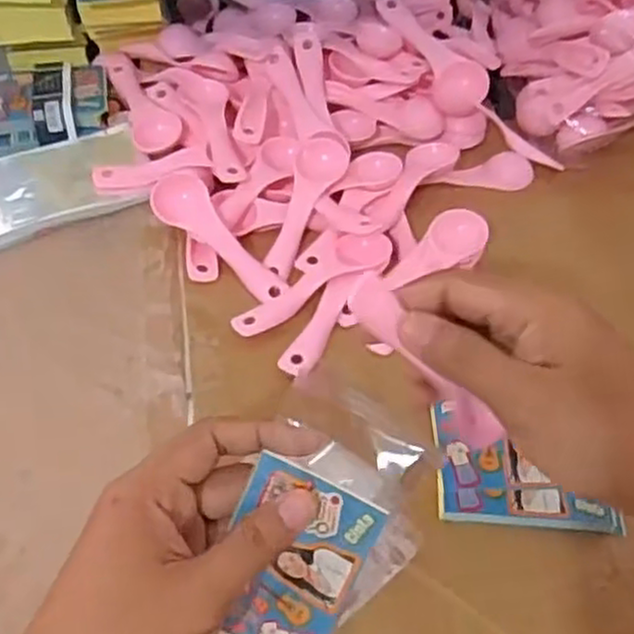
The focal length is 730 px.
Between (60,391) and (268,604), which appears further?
(60,391)

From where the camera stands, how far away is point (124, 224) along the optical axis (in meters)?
0.498

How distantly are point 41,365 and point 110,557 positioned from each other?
177mm

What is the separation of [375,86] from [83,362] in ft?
0.973

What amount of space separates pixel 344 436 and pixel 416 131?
0.860ft

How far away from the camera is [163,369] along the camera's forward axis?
0.427 m

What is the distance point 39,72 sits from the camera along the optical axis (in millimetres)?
555

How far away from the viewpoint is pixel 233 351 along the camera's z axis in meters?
0.436

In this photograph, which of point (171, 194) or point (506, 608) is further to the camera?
point (171, 194)

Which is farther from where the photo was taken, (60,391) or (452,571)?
(60,391)

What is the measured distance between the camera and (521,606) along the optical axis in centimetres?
36.2

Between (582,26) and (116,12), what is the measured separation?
339 mm

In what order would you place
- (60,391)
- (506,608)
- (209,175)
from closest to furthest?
(506,608) < (60,391) < (209,175)

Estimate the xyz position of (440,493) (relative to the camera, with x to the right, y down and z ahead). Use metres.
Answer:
(0.065, 0.095, 0.387)

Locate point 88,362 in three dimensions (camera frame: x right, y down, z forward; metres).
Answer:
(-0.133, 0.027, 0.425)

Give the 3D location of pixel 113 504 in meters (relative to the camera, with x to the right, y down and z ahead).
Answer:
(-0.082, 0.075, 0.287)

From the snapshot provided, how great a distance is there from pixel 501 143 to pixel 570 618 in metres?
0.352

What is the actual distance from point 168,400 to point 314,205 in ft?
0.538

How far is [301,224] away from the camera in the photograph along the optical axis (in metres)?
0.488

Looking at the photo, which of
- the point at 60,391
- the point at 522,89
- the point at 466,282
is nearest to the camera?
the point at 466,282

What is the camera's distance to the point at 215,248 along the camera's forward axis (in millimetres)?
475

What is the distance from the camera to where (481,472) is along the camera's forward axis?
39.3 centimetres

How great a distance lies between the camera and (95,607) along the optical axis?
265 mm
